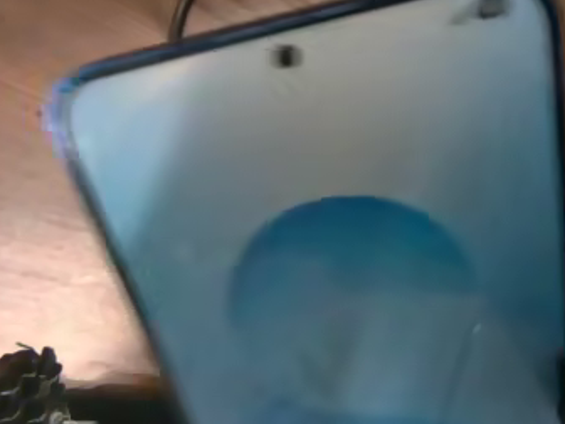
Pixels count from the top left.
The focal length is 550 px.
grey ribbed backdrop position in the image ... Grey ribbed backdrop not visible.
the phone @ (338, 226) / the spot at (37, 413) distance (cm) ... 6.1
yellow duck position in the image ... Not in the image.
